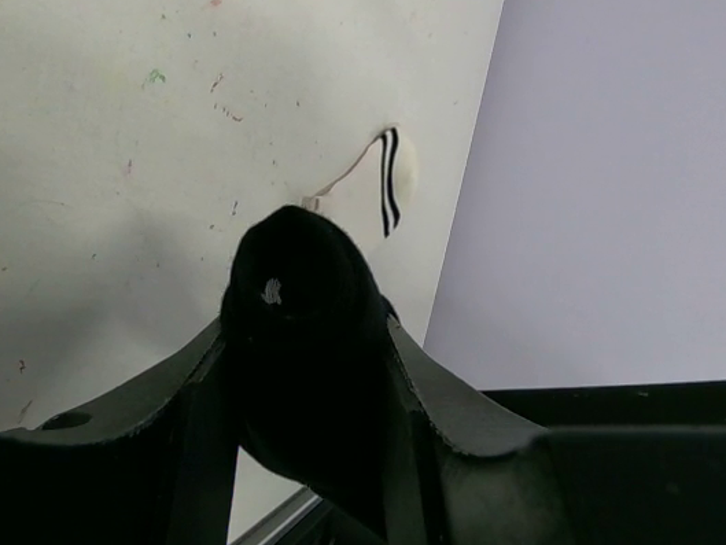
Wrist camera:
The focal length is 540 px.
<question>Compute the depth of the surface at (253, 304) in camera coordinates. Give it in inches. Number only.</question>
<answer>4.7</answer>
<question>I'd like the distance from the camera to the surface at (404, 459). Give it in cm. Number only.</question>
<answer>8.1</answer>
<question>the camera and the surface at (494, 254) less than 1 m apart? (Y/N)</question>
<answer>Y</answer>
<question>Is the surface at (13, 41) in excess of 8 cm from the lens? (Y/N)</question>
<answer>Y</answer>
